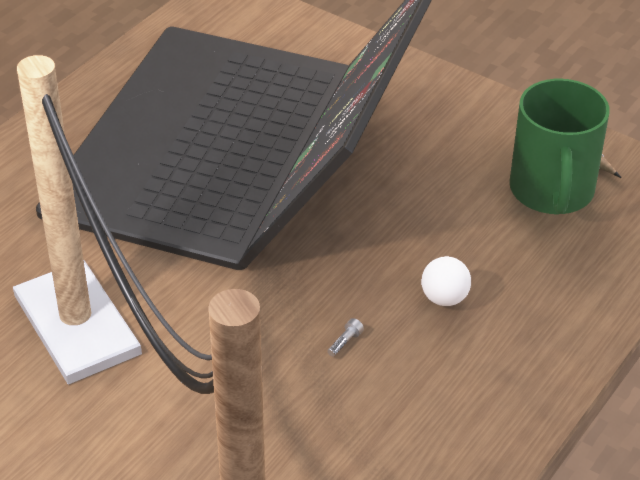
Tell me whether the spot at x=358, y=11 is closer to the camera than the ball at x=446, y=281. no
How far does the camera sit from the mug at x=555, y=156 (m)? 1.32 m
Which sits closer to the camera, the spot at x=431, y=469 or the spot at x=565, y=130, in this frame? the spot at x=431, y=469
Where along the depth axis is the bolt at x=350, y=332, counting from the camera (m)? 1.24 m
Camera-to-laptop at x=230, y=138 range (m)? 1.42 m
